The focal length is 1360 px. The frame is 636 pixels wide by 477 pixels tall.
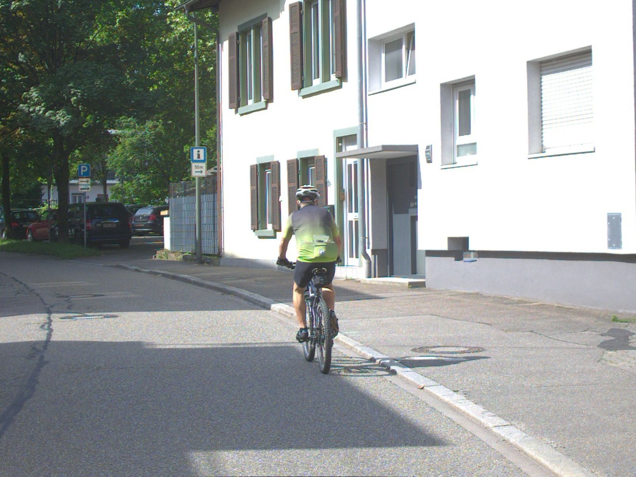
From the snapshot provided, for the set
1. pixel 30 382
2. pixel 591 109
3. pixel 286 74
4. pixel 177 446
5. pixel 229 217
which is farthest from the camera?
pixel 229 217

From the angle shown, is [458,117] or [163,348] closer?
[163,348]

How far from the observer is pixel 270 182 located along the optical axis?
3195 cm

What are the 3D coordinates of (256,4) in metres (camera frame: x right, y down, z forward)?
(-1.48, -5.59, 32.72)

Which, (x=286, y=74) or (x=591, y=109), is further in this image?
(x=286, y=74)

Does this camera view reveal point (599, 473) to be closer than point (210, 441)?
Yes

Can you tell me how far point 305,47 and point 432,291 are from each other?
8538mm

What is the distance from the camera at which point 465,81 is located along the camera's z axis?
22.0 meters

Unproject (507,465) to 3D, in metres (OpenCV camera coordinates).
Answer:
(1.14, 1.36, 8.23)

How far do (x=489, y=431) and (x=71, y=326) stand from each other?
31.6 ft

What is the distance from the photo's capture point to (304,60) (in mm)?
29126

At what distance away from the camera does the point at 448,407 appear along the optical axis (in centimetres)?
1075

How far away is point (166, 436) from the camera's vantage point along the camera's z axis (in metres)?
9.28

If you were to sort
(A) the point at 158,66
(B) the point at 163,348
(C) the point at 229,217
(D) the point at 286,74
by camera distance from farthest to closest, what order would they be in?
1. (A) the point at 158,66
2. (C) the point at 229,217
3. (D) the point at 286,74
4. (B) the point at 163,348

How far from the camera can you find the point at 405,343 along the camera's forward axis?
50.4 ft

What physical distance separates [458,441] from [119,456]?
7.31ft

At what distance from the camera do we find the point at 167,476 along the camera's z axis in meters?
7.89

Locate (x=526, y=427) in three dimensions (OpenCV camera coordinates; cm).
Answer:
(147, 132, 962)

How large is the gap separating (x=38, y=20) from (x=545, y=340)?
118 ft

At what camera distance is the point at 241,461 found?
27.4ft

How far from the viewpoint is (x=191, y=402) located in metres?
11.0

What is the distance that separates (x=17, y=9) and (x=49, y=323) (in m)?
26.6

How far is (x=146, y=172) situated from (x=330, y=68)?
1566 inches
